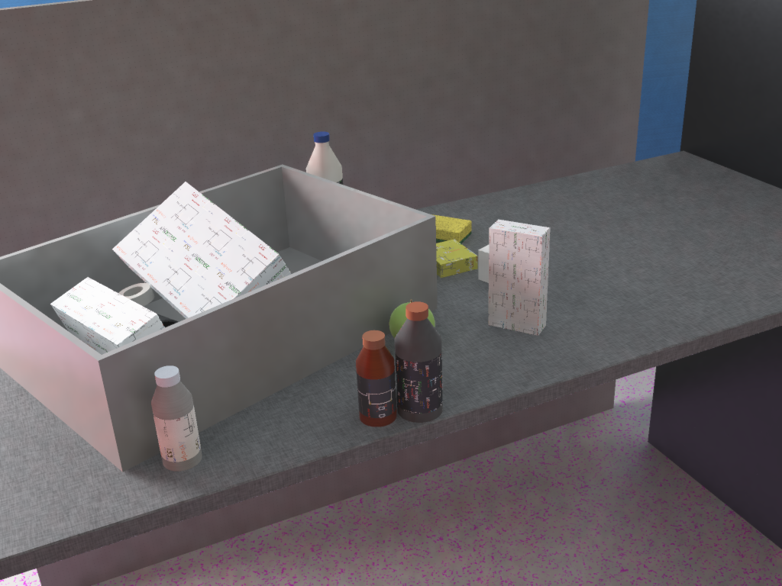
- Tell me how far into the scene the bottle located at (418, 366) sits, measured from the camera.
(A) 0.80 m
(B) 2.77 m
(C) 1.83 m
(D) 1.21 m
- (D)
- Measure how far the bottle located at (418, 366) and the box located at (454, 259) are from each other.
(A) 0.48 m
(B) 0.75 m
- (A)
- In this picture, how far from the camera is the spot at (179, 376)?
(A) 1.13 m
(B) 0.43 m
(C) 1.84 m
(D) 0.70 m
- (A)
